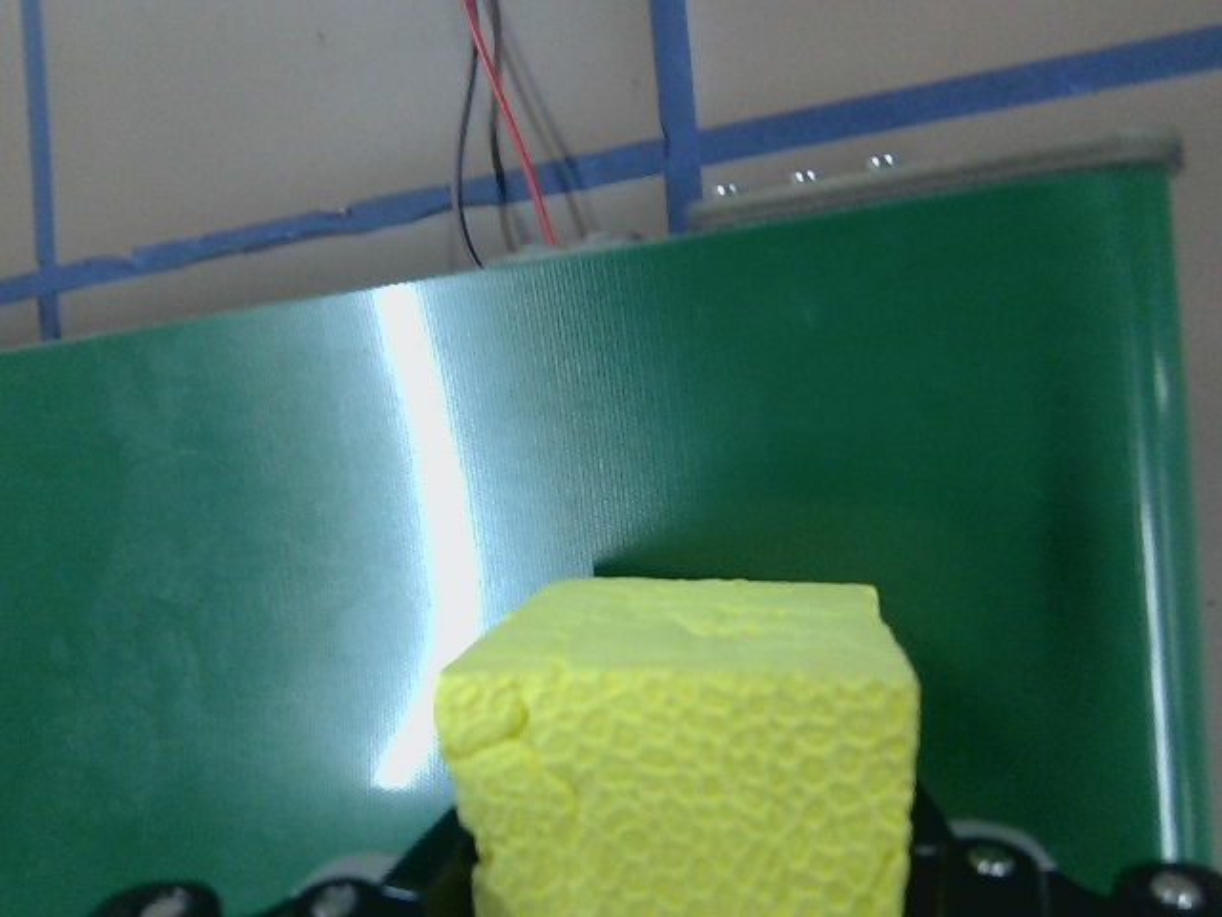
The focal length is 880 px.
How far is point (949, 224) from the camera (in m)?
0.15
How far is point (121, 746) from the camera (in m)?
0.21
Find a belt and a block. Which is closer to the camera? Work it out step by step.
Belt: pixel (230, 572), depth ≈ 20.5 cm
Block: pixel (686, 749), depth ≈ 11.5 cm
Depths: 11.5 < 20.5
Closer to the camera: block
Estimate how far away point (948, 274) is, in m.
0.15
